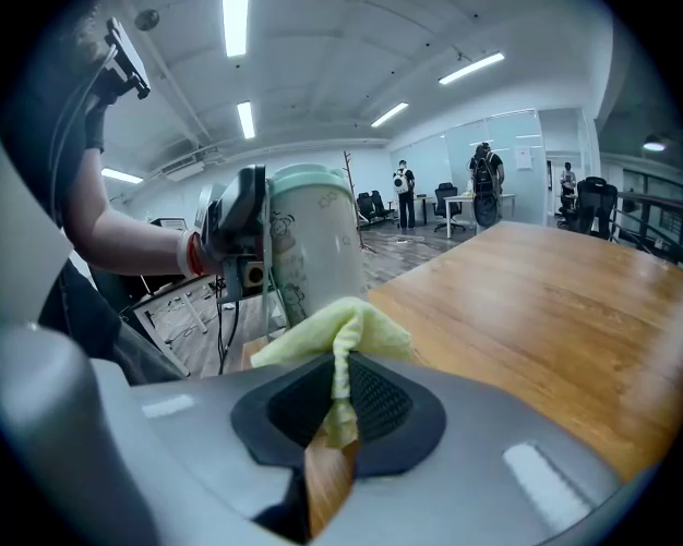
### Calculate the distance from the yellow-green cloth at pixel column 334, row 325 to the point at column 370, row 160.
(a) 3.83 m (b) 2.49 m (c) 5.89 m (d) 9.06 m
c

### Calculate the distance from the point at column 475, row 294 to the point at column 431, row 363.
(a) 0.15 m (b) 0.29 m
a

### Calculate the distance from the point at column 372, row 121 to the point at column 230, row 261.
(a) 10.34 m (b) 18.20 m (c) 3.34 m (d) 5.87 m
d

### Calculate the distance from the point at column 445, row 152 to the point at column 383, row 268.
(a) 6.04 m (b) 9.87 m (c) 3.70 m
c

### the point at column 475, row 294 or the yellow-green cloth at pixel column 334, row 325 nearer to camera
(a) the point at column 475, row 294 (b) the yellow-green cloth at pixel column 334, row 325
b

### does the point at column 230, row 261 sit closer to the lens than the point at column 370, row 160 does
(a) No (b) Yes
b

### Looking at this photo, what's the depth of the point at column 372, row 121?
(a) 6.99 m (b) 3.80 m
b

